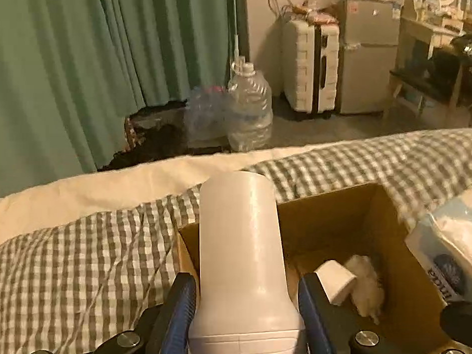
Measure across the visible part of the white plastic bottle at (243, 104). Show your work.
Real size ~ 22.8 cm
Endpoints: (228, 104), (271, 104)
Size in the image = 271 - 228 = 43 px
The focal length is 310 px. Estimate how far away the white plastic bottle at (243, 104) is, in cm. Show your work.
Distance from the camera = focal length * real size / size in the image = 310 * 22.8 / 43 = 164.4 cm
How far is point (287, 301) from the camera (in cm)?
10.1
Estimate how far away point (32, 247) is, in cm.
38.7
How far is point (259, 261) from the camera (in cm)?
10.4
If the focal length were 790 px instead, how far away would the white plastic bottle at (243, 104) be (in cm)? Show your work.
Distance from the camera = focal length * real size / size in the image = 790 * 22.8 / 43 = 418.9 cm
